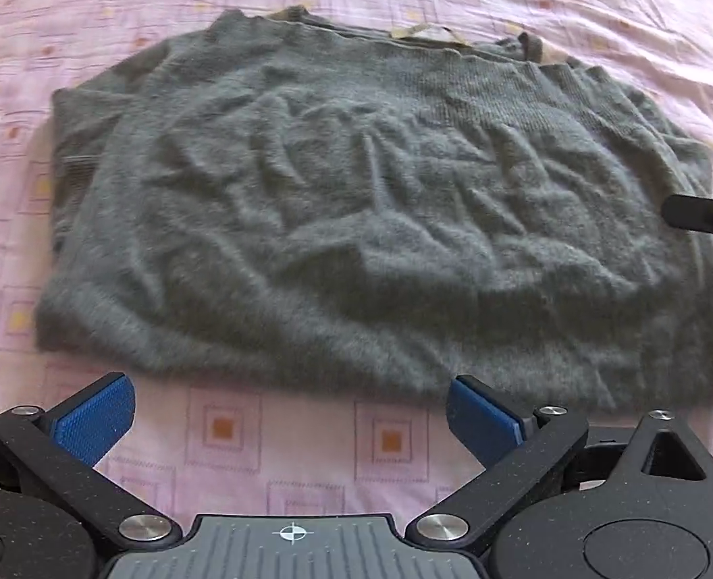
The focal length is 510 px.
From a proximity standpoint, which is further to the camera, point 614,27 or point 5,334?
point 614,27

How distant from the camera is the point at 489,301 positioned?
241mm

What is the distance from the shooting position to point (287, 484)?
221mm

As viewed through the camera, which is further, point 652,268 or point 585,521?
point 652,268

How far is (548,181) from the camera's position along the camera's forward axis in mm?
274

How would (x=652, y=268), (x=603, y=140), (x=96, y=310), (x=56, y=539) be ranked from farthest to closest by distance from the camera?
(x=603, y=140) → (x=652, y=268) → (x=96, y=310) → (x=56, y=539)

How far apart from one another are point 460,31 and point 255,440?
0.317 m

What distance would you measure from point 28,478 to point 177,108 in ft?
0.839

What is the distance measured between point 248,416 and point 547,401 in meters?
0.151

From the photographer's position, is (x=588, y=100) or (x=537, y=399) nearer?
(x=537, y=399)

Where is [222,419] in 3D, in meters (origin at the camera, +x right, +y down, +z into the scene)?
(-0.062, 0.062, 0.227)

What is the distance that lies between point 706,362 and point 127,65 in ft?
1.353

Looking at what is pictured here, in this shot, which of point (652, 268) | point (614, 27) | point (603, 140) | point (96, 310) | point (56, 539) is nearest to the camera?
point (56, 539)

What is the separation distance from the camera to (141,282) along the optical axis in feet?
0.781

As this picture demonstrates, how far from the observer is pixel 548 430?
92mm

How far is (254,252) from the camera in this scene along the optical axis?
0.240 meters

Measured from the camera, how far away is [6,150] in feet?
0.894

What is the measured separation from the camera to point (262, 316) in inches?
9.10

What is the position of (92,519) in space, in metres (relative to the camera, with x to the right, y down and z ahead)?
(-0.037, 0.034, 0.060)

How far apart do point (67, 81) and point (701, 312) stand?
444 mm

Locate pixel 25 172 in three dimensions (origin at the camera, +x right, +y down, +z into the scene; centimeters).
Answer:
(-21.2, -7.5, 26.8)

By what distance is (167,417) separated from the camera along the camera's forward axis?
0.225 m

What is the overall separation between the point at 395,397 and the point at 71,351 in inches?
6.54
